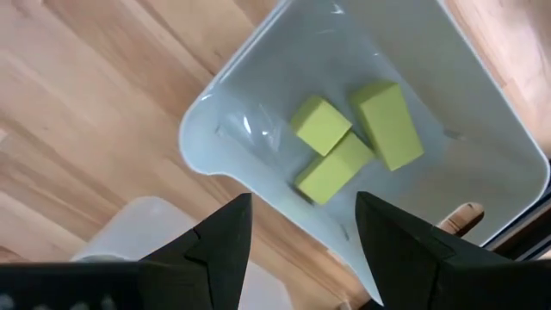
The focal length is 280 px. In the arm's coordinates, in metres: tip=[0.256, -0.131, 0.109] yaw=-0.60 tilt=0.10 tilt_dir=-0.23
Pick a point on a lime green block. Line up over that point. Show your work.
Lime green block: pixel (320, 125)
Going straight down, the gripper lands at: (280, 131)
Gap right in the image ≈ 0.025 m
Gap up in the image ≈ 0.011 m
Image right, in the arm's axes = (cos(yaw), sin(yaw)) = (cos(-0.60), sin(-0.60)) = (0.825, -0.565)
Image up, in the arm's axes = (-sin(yaw), cos(yaw)) = (0.565, 0.825)
Move = gap right × image right + gap up × image up = 0.025 × (0.825, -0.565) + 0.011 × (0.565, 0.825) = (0.027, -0.005) m
Target = tip + move = (0.256, -0.131) + (0.027, -0.005) = (0.283, -0.136) m
Distance to move = √(0.027² + (-0.005)²) = 0.027 m
Already lined up (within 0.02 m)? 0.027 ≥ 0.02, so no
